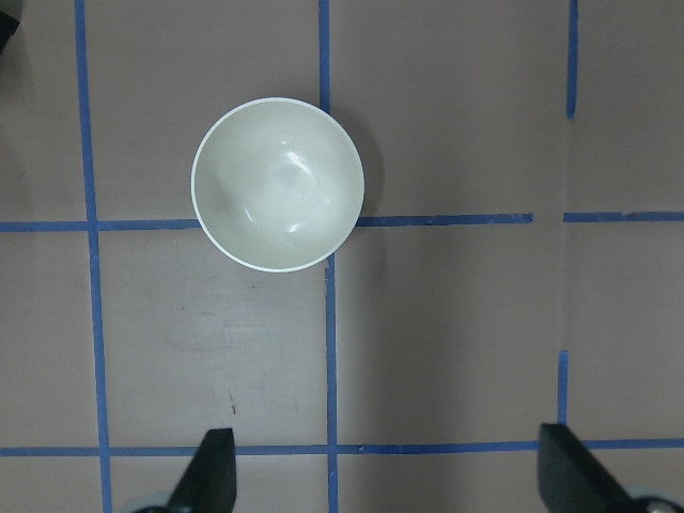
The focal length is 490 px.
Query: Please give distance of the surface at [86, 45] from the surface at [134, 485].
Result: about 18 inches
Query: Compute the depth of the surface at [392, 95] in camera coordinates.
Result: about 19 inches
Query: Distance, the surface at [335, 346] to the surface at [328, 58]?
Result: about 11 inches
